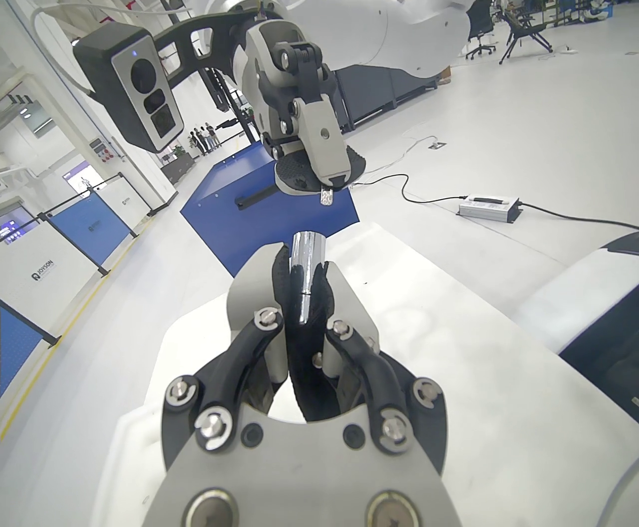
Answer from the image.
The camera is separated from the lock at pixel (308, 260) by 0.12 meters.
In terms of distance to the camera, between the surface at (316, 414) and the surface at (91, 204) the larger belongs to the surface at (91, 204).
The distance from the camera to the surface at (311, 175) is 0.15 meters.
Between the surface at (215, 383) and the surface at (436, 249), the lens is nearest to the surface at (215, 383).
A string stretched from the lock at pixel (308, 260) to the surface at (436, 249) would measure 1.36 meters.
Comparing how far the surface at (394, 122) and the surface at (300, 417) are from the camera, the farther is the surface at (394, 122).
